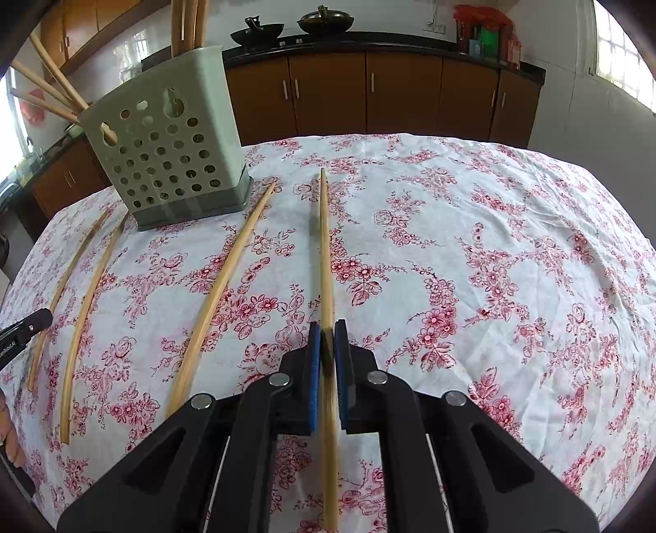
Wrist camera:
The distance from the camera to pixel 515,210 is 18.9 centimetres.
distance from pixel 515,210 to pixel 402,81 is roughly 118.6 centimetres
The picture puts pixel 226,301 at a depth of 14.5 centimetres.
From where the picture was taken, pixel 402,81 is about 97.6 centimetres away.
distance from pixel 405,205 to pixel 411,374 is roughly 13.5 centimetres
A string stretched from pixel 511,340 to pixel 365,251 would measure 10.9 centimetres.
